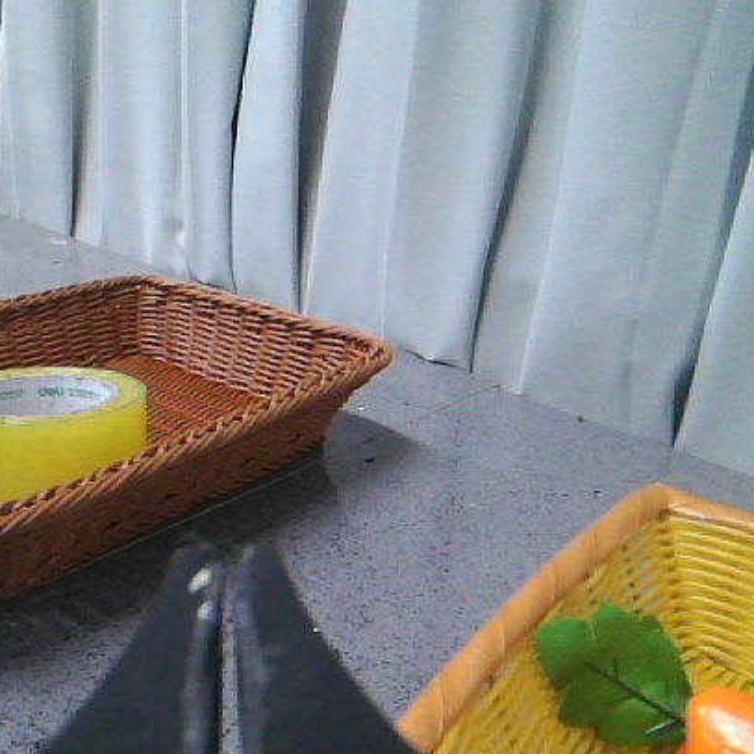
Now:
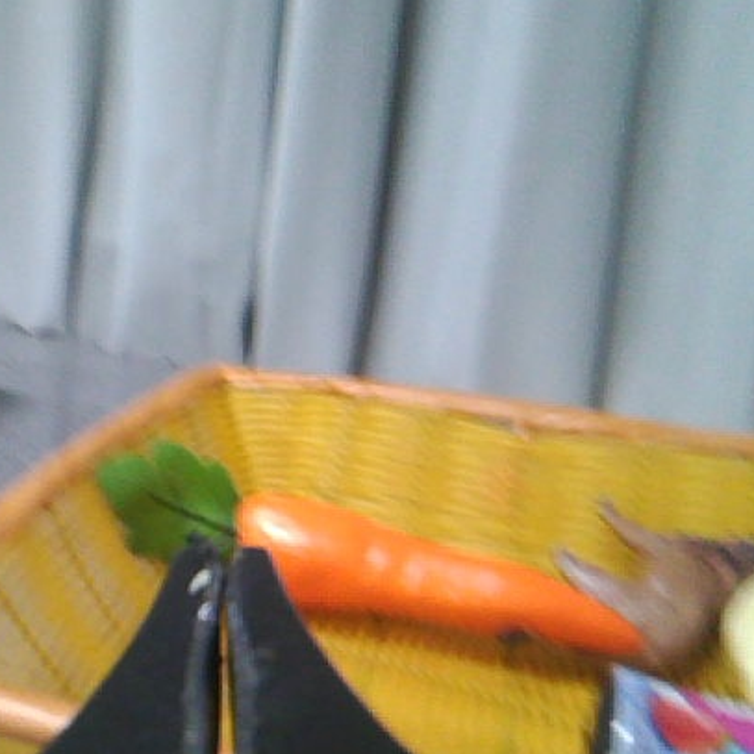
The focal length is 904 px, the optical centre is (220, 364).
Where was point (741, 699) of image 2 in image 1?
out of view
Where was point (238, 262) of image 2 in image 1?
[676, 325]
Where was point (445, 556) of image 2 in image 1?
out of view
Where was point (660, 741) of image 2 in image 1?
out of view
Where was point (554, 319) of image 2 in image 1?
out of view
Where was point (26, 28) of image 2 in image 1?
[466, 58]
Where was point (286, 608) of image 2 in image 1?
on the gripper
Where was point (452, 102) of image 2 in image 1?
out of view
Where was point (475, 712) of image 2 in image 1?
out of view
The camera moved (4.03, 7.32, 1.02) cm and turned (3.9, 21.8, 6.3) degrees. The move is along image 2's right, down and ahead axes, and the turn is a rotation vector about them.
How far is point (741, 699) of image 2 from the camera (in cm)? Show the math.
In image 1: out of view, so can't triangulate
Depth ~ 29.1 cm
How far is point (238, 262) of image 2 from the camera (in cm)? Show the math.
In image 1: (676, 325)
Lens distortion: small
Corrected for the turn = (676, 325) rotated by (-3.9, -21.8, -6.3) degrees = (296, 361)
Shift in y = 361 - 262 = 99 px
Pixels from centre = 361 - 364 = -3 px
Depth = (focal length * move down - pixels from centre * move ahead) / shift = (904 * 7.32 - (-3) * 1.02) / 99 = (6617.28 - (-3.06)) / 99 = 6620.34 / 99 = 66.9 cm
